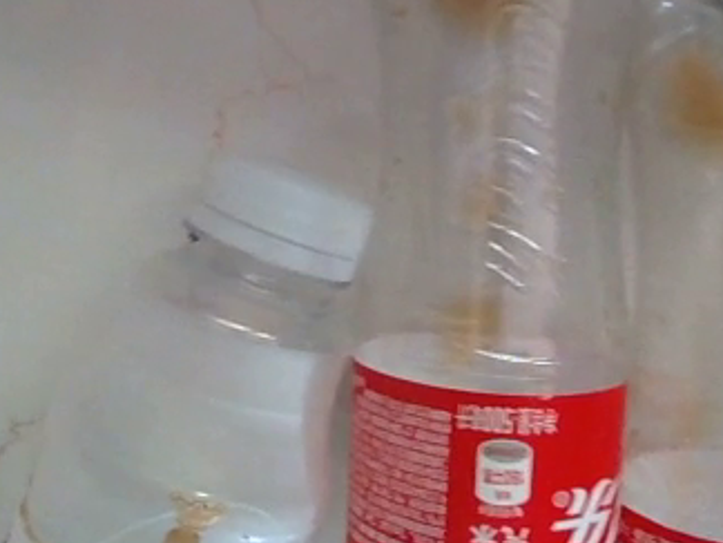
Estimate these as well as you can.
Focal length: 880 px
Is the white-capped bottle at (x=168, y=519) closer to the image's right edge than to its left edge?
No.
Which half of the frame is the better place to drop a tool that must not touch the white-capped bottle at (x=168, y=519), right or left?
Right.
